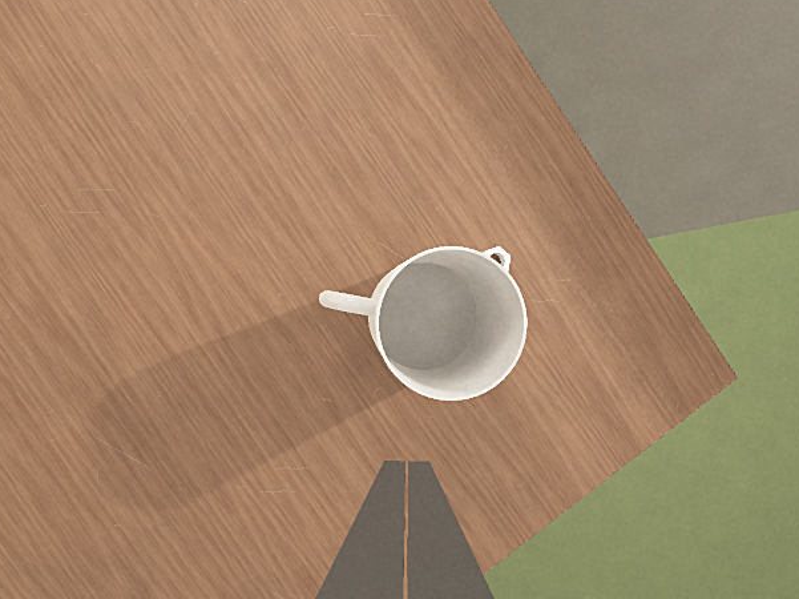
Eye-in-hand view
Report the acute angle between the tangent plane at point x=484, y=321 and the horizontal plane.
approx. 89°
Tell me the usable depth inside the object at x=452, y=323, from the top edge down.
approx. 10.2 cm
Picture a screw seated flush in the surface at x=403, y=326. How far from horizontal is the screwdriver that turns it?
approx. 90°
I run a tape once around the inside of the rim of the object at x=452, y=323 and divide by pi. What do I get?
approx. 7.9 cm
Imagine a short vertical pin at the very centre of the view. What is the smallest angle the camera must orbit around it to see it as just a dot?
approx. 6°
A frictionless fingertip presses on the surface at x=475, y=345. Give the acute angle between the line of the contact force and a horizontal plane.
approx. 2°
